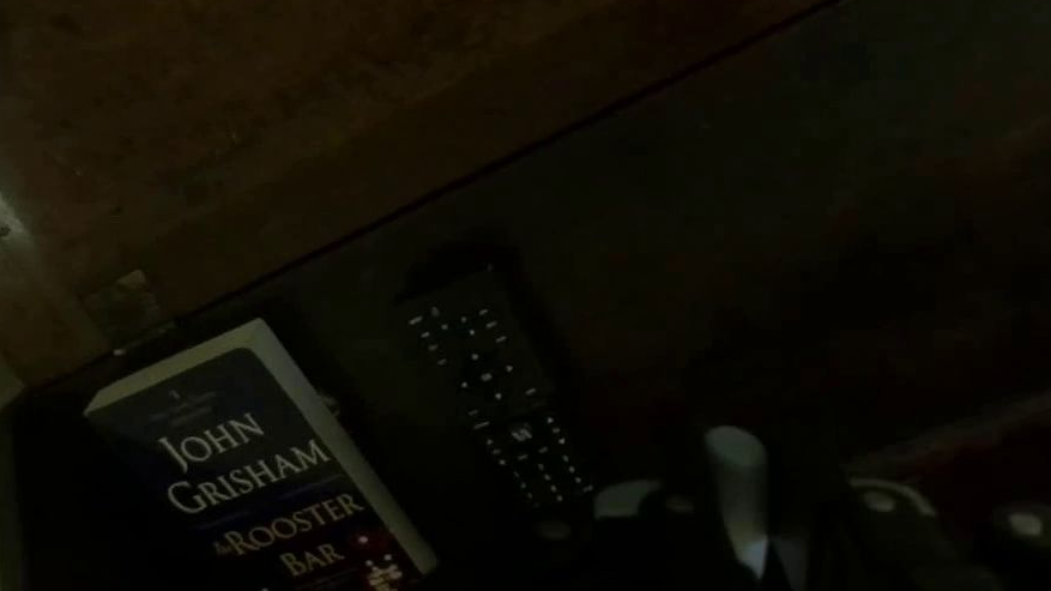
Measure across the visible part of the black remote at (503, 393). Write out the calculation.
Actual span ≈ 4.9 cm
Opposite edges: (460, 417), (545, 371)
Span in pixels = √((545 − 460)² + (417 − 371)²) = 97 px
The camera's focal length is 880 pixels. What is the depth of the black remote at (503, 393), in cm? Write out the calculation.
Depth = focal length × actual span ÷ span in pixels = 880 × 4.9 ÷ 97 = 44.5 cm
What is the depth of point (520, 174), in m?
0.395
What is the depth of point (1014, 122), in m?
0.369
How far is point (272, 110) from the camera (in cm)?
39.4
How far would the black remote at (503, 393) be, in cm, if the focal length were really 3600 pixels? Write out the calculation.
Depth = focal length × actual span ÷ span in pixels = 3600 × 4.9 ÷ 97 = 181.9 cm
